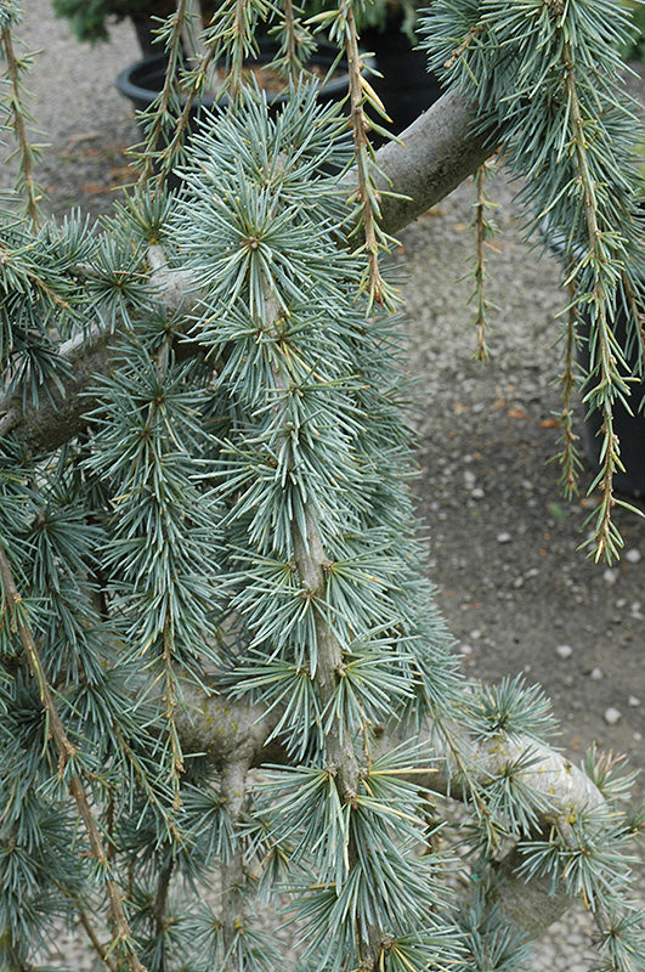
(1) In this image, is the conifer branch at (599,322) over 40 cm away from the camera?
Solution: yes
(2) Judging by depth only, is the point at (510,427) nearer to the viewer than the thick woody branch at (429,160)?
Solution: no
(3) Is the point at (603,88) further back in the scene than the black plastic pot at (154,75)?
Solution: no
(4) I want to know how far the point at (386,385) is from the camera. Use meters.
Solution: approximately 1.012 m
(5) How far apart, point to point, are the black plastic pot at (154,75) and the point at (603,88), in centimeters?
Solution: approximately 244.7 cm
